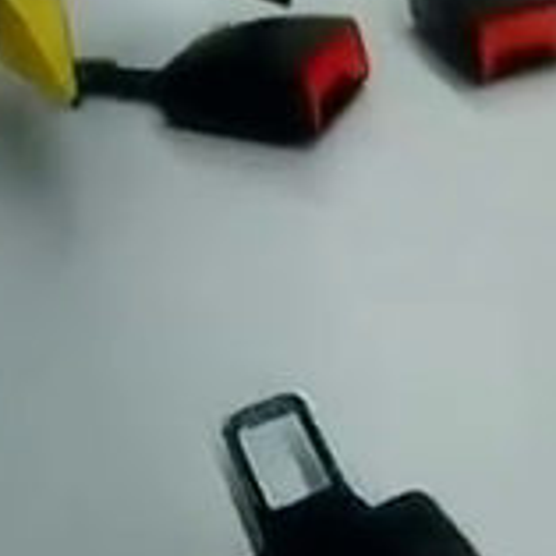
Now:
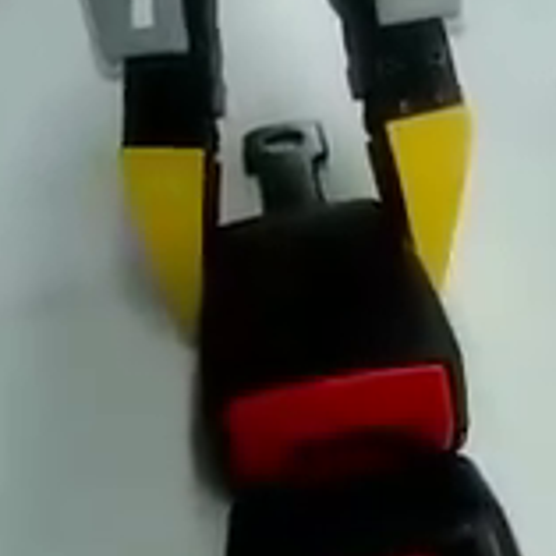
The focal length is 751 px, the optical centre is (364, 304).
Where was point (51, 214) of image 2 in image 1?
[11, 100]
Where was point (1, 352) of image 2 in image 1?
out of view
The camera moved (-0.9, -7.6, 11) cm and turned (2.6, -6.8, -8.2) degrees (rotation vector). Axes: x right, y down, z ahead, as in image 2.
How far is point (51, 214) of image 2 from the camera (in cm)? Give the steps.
Match in image 1: (11, 100)
Lens distortion: too large to triangulate
Estimated depth ≈ 24.9 cm
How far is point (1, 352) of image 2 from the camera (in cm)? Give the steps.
Match in image 1: out of view, so can't triangulate
Estimated depth ≈ 19.6 cm
